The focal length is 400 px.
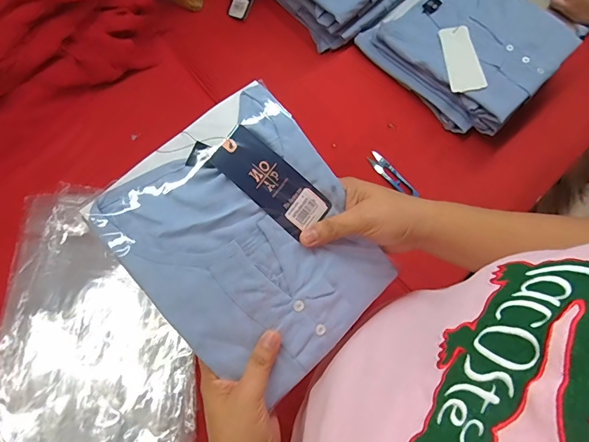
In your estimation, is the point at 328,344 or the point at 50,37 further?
the point at 50,37

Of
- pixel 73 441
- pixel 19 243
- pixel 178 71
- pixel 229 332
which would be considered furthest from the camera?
pixel 178 71

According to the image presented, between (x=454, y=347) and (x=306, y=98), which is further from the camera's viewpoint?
(x=306, y=98)

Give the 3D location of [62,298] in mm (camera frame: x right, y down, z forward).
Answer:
(-329, 110, 572)

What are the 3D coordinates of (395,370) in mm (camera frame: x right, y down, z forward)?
(74, 109, 295)

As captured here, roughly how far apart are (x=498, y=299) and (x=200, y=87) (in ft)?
1.949

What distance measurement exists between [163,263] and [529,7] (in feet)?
2.422

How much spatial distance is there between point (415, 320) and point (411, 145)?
41.5 centimetres

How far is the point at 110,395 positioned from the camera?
54.7 cm

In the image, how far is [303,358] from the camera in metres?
0.388

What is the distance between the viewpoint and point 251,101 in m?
0.383

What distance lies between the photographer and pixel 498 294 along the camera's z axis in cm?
26.2

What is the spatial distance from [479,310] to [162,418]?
0.450m

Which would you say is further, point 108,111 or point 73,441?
point 108,111

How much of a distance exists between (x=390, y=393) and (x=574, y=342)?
12.0 cm

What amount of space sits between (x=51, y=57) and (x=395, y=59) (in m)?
0.537

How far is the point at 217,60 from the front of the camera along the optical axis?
71.2 centimetres

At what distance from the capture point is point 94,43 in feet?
2.011

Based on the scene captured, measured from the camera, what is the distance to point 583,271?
9.38 inches

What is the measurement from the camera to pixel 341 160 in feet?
2.225

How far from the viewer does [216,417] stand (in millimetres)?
350

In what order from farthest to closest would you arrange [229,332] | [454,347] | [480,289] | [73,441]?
[73,441], [229,332], [480,289], [454,347]

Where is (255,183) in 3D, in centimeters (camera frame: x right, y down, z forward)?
(-3.6, -3.5, 37.2)
